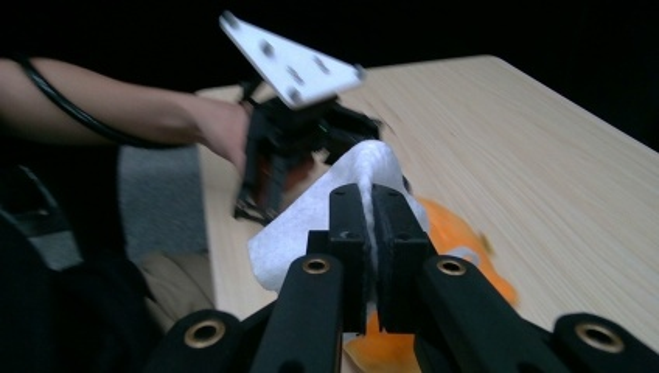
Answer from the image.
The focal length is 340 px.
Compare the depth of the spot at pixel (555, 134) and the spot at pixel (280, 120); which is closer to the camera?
the spot at pixel (280, 120)
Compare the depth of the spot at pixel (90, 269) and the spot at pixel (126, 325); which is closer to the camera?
the spot at pixel (126, 325)
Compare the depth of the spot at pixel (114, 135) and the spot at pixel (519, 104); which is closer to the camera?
the spot at pixel (114, 135)
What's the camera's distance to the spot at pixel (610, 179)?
41.9 centimeters
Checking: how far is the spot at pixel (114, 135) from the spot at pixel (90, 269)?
15.3 centimeters
